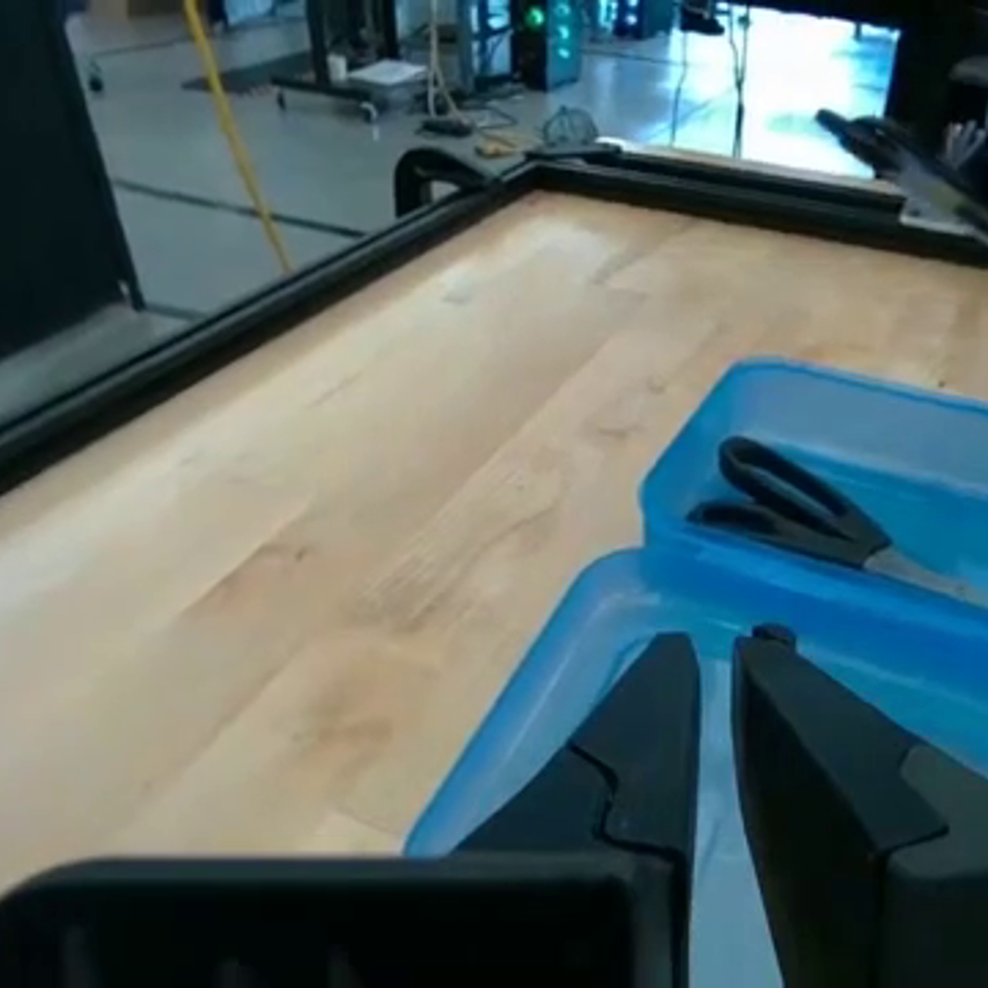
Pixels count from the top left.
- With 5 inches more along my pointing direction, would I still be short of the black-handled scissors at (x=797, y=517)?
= Yes
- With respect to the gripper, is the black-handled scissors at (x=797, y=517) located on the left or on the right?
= right
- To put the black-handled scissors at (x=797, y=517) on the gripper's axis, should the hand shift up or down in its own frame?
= Down
